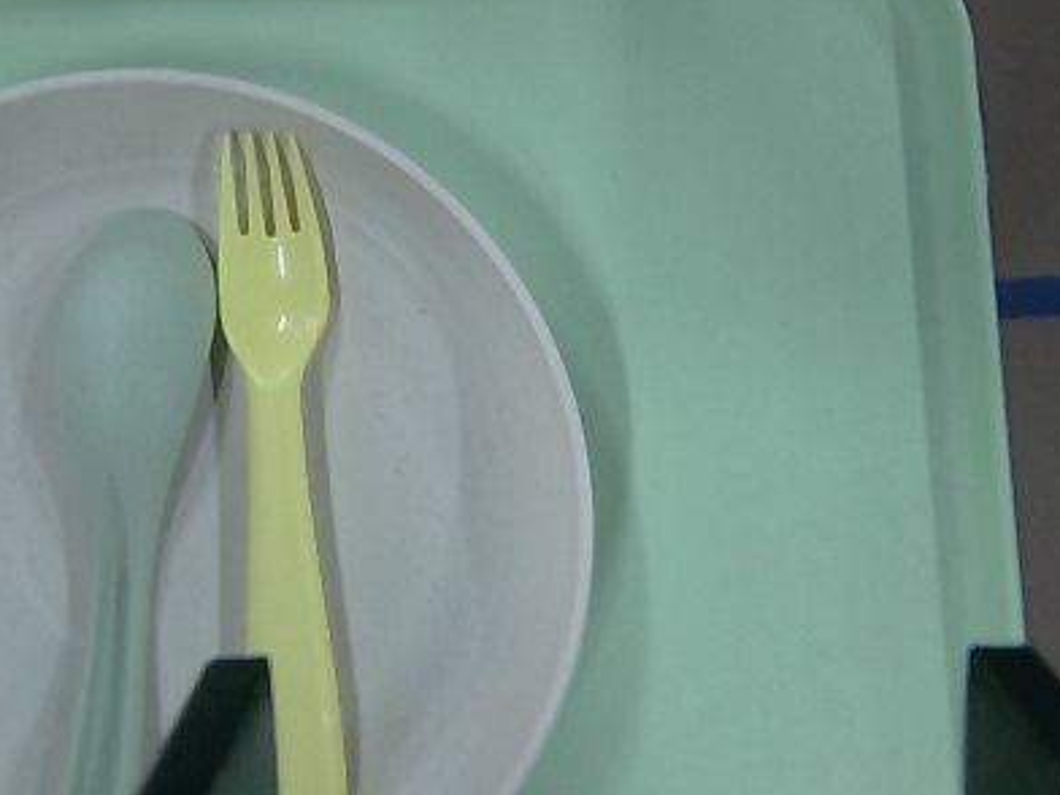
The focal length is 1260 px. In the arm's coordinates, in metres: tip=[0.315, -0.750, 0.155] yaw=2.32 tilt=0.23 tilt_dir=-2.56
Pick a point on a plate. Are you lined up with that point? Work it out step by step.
Plate: pixel (463, 482)
Where the gripper would land: (560, 564)
Offset right in the picture: about -0.021 m
Offset up in the picture: about 0.017 m
Picture right, in the arm's axes = (cos(yaw), sin(yaw)) = (cos(2.32), sin(2.32)) = (-0.681, 0.732)
Picture up, in the arm's axes = (-sin(yaw), cos(yaw)) = (-0.732, -0.681)
Move = offset right * picture right + offset up * picture up = -0.021 * (-0.681, 0.732) + 0.017 * (-0.732, -0.681) = (0.002, -0.027) m
New position = tip + move = (0.315, -0.750) + (0.002, -0.027) = (0.317, -0.777) m
Length of the move = sqrt(0.002^2 + (-0.027)^2) = 0.027 m
Lined up (within 0.02 m)? 0.027 >= 0.02, so no
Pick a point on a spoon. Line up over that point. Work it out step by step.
Spoon: pixel (123, 401)
Where the gripper would land: (560, 564)
Offset right in the picture: about -0.096 m
Offset up in the picture: about 0.038 m
Picture right, in the arm's axes = (cos(yaw), sin(yaw)) = (cos(2.32), sin(2.32)) = (-0.681, 0.732)
Picture up, in the arm's axes = (-sin(yaw), cos(yaw)) = (-0.732, -0.681)
Move = offset right * picture right + offset up * picture up = -0.096 * (-0.681, 0.732) + 0.038 * (-0.732, -0.681) = (0.038, -0.096) m
New position = tip + move = (0.315, -0.750) + (0.038, -0.096) = (0.353, -0.846) m
Length of the move = sqrt(0.038^2 + (-0.096)^2) = 0.103 m
Lined up already (within 0.02 m)? 0.103 >= 0.02, so no
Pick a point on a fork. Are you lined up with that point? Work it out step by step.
Fork: pixel (290, 534)
Where the gripper would land: (560, 564)
Offset right in the picture: about -0.061 m
Offset up in the picture: about 0.006 m
Picture right, in the arm's axes = (cos(yaw), sin(yaw)) = (cos(2.32), sin(2.32)) = (-0.681, 0.732)
Picture up, in the arm's axes = (-sin(yaw), cos(yaw)) = (-0.732, -0.681)
Move = offset right * picture right + offset up * picture up = -0.061 * (-0.681, 0.732) + 0.006 * (-0.732, -0.681) = (0.037, -0.049) m
New position = tip + move = (0.315, -0.750) + (0.037, -0.049) = (0.352, -0.799) m
Length of the move = sqrt(0.037^2 + (-0.049)^2) = 0.061 m
Lined up (within 0.02 m)? 0.061 >= 0.02, so no
